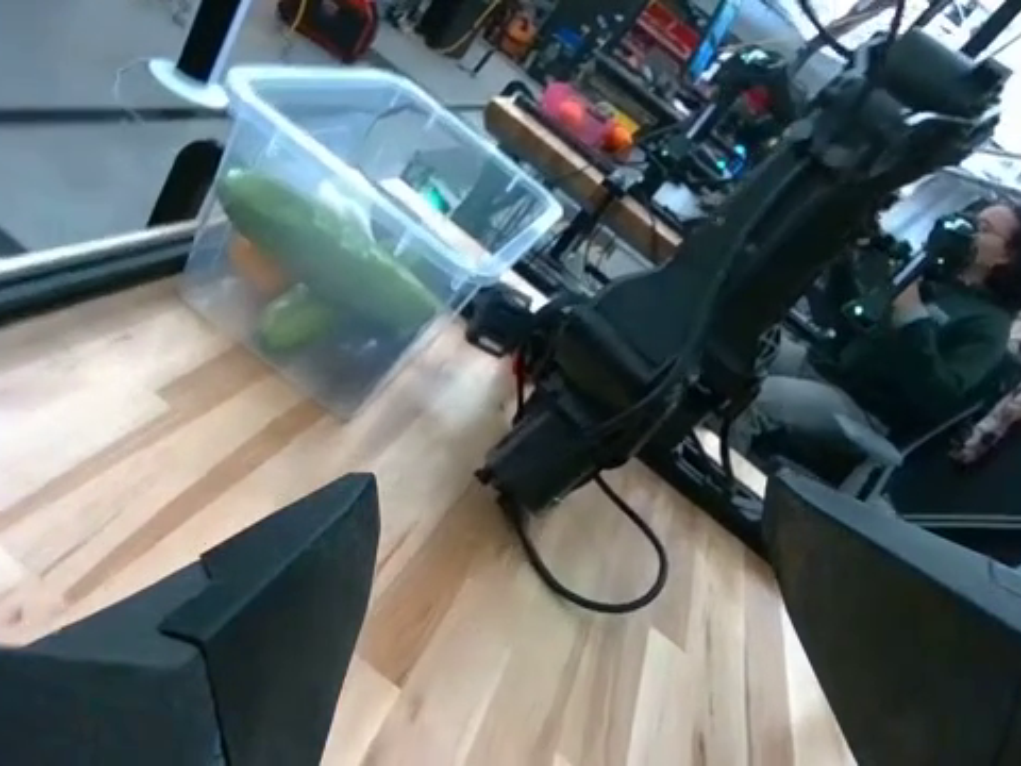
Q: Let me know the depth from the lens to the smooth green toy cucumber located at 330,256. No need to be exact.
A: 40 centimetres.
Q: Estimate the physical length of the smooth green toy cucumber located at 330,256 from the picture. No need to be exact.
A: 14 centimetres.
